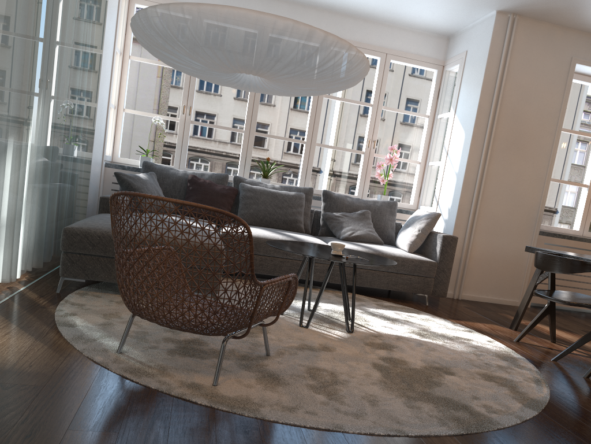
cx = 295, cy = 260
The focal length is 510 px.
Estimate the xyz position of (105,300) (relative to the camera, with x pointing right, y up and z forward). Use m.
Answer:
(-1.13, -0.24, 3.03)

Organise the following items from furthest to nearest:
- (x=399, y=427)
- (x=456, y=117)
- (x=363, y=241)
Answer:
1. (x=456, y=117)
2. (x=363, y=241)
3. (x=399, y=427)

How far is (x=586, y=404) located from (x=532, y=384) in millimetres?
264

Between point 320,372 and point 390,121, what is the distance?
5442 cm

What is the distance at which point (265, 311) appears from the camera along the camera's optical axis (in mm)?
2183

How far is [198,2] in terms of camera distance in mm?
5246

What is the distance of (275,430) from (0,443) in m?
0.82

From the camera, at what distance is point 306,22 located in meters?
5.46

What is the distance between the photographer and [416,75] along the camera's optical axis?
52820 mm

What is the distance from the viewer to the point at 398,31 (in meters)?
5.65

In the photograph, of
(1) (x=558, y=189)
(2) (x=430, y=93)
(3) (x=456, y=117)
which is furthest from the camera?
(1) (x=558, y=189)

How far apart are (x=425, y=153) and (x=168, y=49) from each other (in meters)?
3.78

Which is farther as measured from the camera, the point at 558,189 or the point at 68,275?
the point at 558,189

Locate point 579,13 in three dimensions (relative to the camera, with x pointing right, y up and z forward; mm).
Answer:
(2563, 2227, 4602)

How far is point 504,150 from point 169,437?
15.0 ft

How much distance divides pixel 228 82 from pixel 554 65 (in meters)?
3.51

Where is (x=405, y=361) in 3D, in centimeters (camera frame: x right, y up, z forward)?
(59, -54, 276)

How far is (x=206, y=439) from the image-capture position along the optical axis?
1.62 metres

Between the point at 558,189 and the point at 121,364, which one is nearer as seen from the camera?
the point at 121,364

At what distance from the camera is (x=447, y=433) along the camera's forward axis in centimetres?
193

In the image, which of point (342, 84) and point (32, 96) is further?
point (342, 84)

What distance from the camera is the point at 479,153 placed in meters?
5.04

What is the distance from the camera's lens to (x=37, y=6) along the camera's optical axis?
2.67m
